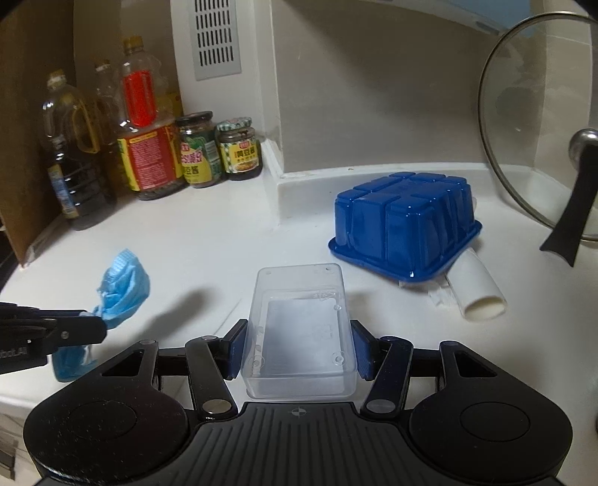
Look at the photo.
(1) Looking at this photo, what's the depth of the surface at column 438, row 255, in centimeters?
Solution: Roughly 20.7cm
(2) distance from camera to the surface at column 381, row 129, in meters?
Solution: Roughly 0.293m
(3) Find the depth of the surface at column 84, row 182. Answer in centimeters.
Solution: Roughly 34.9cm
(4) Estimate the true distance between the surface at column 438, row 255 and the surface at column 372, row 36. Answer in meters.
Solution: Roughly 0.239m
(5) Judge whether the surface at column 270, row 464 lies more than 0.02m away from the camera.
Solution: Yep
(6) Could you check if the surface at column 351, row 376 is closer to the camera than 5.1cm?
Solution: Nope
